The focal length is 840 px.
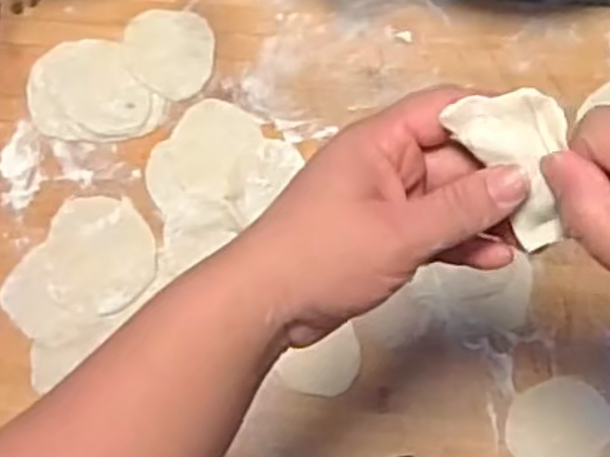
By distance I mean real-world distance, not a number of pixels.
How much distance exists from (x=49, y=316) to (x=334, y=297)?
1.139ft

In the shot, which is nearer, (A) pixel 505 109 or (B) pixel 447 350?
(A) pixel 505 109

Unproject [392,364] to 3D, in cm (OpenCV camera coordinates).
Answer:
(6.1, 9.4, 57.6)

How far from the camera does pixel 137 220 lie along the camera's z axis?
1.950ft

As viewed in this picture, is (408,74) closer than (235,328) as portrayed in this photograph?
No

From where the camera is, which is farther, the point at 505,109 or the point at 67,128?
the point at 67,128

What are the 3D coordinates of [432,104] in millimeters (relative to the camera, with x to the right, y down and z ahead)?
(51, -49, 331)

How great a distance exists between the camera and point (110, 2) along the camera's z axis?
612 mm

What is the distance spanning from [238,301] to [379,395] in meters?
0.29

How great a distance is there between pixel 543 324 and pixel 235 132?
0.25 m

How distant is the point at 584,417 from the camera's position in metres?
0.57

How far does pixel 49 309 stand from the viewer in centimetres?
59.8

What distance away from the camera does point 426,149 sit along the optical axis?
339 mm

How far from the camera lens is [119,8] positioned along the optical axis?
24.04 inches

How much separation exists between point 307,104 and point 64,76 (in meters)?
0.17

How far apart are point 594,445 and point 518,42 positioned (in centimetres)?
28.6

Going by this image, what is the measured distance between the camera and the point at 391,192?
320mm

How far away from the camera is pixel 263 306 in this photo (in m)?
0.31

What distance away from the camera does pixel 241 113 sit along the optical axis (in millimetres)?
596

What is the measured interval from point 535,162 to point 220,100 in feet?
1.07

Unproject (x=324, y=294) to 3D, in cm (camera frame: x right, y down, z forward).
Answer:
(0.7, 2.4, 30.9)
